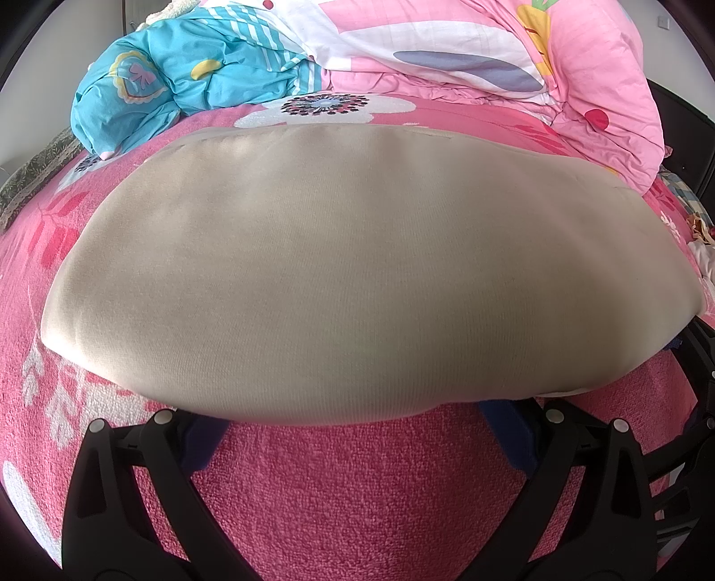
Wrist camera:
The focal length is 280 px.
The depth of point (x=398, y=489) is 99 millimetres.
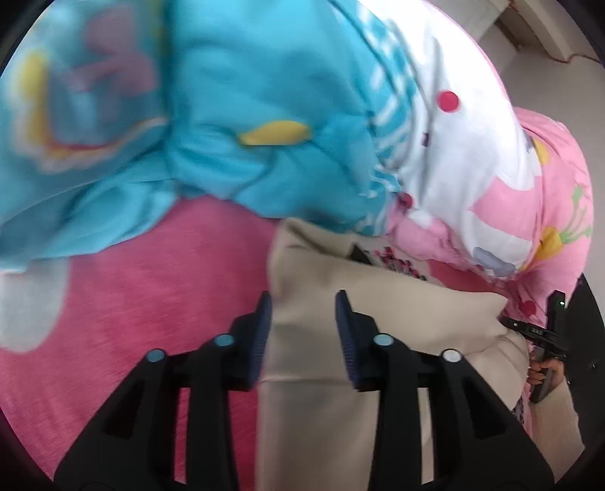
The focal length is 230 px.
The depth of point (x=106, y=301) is 108 millimetres.
